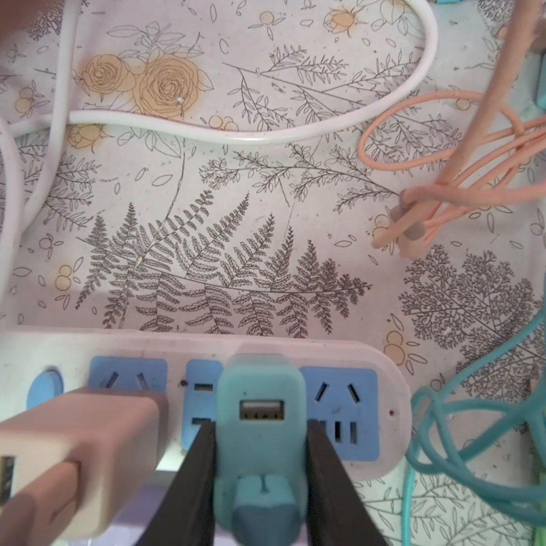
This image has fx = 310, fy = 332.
> If the teal plug at (261,426) were pushed straight toward the pink plug at (56,453), which way would it move from the camera's view, left or right?
Left
> A curtain is lowered over the photo from its top edge. Which of the white power strip at (133,349) or the pink plug at (56,453) gets covered first?
The white power strip
> Poking the white power strip at (133,349) so it drifts toward the teal plug at (261,426): right or left side, as the camera sees it?
Left
> If the gripper moved a little to the left in this view, would it get closer to the pink plug at (56,453)?
Yes
> If the pink plug at (56,453) and the white power strip at (133,349) were lined up directly in front of the lens without changing how far each is from it, which would stay fully visible, the white power strip at (133,349) or the pink plug at (56,453)?
The pink plug
